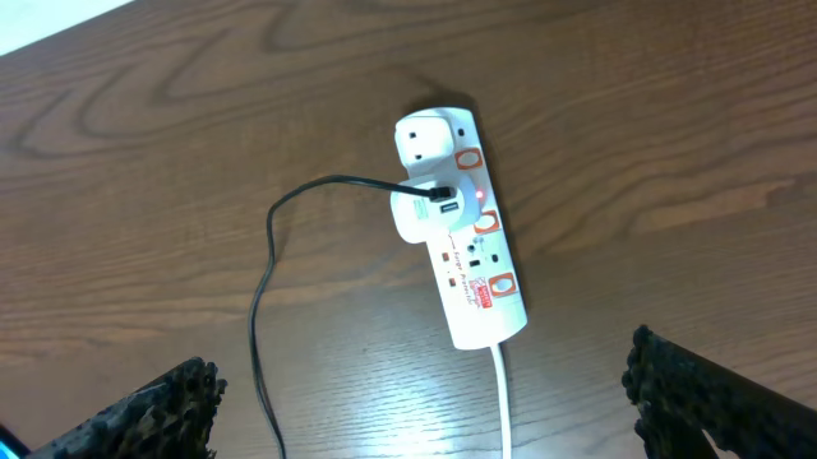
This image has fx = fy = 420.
**Question:** What distance lies between the white adapter block at (435,133) and the tips of the gripper?
**Answer:** ~277 millimetres

